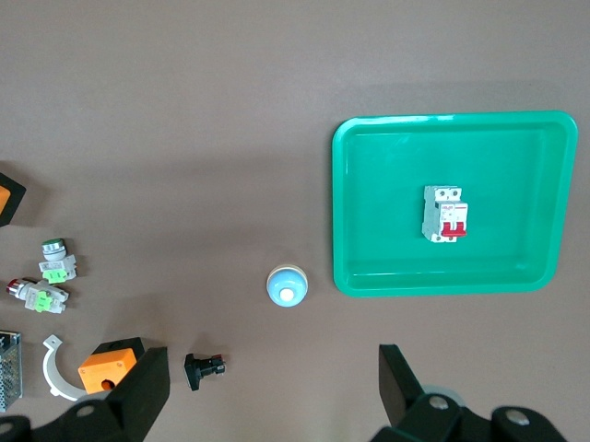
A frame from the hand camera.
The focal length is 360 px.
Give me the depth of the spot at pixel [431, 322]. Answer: 23.0 inches
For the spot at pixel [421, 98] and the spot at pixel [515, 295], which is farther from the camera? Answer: the spot at pixel [515, 295]
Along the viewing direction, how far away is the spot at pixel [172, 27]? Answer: 18.6 inches
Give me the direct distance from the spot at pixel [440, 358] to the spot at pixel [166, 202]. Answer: 20.3 inches
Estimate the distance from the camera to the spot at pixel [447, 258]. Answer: 21.8 inches
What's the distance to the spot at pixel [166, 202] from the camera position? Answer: 21.0 inches
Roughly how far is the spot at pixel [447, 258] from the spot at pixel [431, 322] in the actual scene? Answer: 4.5 inches
